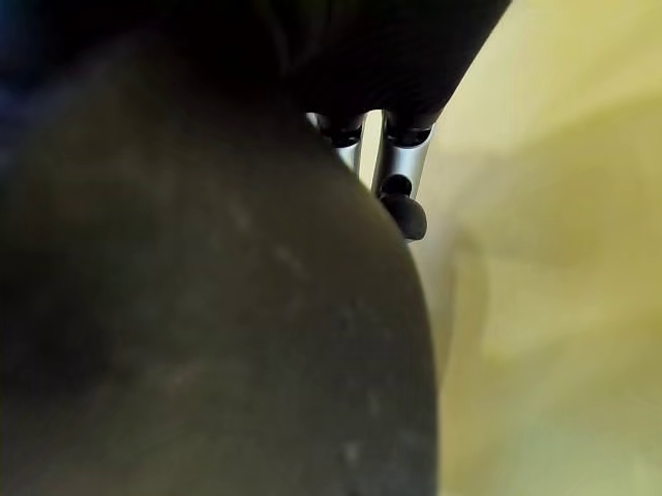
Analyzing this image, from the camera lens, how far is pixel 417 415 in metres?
0.06

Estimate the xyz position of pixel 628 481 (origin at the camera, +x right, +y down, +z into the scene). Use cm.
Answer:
(13.2, 9.2, 13.4)

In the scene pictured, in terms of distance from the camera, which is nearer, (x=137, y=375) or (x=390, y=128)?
(x=137, y=375)

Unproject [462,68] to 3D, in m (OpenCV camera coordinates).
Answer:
(0.032, -0.043, 0.071)

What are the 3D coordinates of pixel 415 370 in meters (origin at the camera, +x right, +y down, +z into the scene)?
(0.018, 0.020, 0.061)

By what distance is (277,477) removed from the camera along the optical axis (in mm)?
44

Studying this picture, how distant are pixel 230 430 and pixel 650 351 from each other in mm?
183

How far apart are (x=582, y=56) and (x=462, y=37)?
18.0cm

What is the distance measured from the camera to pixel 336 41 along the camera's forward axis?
0.06 metres

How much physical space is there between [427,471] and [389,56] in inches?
3.12

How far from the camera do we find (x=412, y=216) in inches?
4.55

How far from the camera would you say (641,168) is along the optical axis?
154mm

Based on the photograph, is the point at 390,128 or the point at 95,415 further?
the point at 390,128

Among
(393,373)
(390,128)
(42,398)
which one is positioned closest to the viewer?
(42,398)

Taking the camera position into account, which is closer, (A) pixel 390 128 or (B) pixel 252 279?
(B) pixel 252 279

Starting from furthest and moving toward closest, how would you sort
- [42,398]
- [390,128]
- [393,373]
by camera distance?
[390,128], [393,373], [42,398]

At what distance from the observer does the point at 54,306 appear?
0.123 ft

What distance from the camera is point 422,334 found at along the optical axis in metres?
0.07

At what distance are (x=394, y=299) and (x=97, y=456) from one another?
0.158 ft

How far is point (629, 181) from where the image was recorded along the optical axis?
15.5 centimetres

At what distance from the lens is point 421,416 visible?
0.195ft

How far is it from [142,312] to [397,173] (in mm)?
99
